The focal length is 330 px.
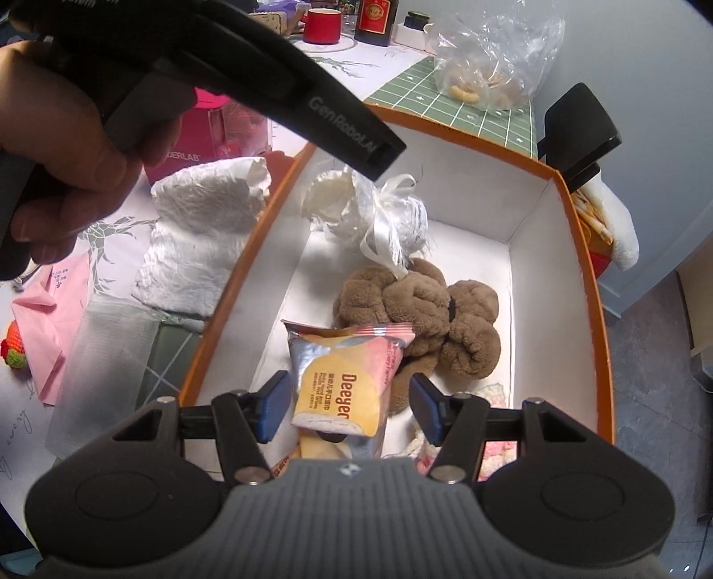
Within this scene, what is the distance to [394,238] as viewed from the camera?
22.5 centimetres

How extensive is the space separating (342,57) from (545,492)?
805mm

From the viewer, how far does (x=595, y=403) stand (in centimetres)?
14.6

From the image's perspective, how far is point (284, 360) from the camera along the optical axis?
0.818ft

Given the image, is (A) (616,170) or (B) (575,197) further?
(A) (616,170)

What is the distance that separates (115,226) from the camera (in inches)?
11.63

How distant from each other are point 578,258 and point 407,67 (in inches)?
25.42

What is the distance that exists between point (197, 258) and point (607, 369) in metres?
0.313

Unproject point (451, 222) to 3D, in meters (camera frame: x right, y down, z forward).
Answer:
(0.106, -0.082, 0.340)

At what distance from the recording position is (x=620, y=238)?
66.0 cm

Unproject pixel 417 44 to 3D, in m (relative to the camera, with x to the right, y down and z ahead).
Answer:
(0.183, -0.704, 0.712)

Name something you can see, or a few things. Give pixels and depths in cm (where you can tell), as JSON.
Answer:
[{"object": "pink sheet", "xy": [49, 311]}, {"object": "brown plush toy", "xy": [428, 307], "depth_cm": 22.7}, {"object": "ribbon", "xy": [379, 214], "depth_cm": 22.3}]

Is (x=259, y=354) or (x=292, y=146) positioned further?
(x=292, y=146)

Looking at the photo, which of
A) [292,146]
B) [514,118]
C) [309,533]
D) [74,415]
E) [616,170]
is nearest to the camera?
[309,533]

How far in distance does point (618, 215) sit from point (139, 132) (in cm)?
100.9

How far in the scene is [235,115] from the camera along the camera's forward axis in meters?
0.259

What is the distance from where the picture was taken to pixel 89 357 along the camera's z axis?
0.727 feet

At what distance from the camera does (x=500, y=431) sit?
0.081 m
